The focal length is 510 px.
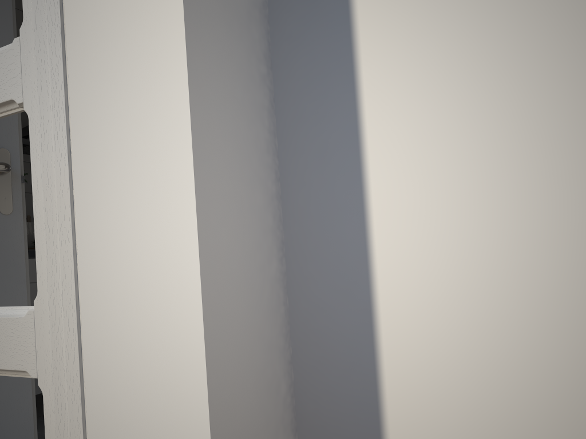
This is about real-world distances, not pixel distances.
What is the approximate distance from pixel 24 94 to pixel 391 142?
0.58 meters

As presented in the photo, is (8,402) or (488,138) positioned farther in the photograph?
(8,402)

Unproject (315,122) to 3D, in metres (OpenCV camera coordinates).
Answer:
(0.03, -0.17, 0.75)

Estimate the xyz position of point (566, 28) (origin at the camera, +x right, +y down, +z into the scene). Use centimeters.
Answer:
(32, -25, 60)

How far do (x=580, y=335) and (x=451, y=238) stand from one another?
0.18m

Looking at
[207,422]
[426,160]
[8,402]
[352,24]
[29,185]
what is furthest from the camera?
[29,185]

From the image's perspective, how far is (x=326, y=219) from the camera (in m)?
0.74

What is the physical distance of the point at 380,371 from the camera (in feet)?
2.30

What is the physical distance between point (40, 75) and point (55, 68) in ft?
0.13

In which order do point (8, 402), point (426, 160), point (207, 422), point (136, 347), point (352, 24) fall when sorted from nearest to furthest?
1. point (207, 422)
2. point (136, 347)
3. point (426, 160)
4. point (352, 24)
5. point (8, 402)

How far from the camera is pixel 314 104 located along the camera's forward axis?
0.75m

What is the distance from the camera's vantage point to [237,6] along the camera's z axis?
0.70m

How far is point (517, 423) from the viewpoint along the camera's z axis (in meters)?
0.62

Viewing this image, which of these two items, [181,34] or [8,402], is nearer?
[181,34]

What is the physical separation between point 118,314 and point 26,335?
27cm

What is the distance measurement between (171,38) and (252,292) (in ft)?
1.09

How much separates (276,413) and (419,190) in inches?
14.4

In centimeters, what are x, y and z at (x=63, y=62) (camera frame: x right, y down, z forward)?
(-31, -24, 69)

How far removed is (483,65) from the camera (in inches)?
25.1

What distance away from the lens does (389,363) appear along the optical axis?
0.70m

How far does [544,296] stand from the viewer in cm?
61

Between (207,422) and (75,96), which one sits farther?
(75,96)

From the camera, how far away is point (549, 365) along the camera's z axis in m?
0.60
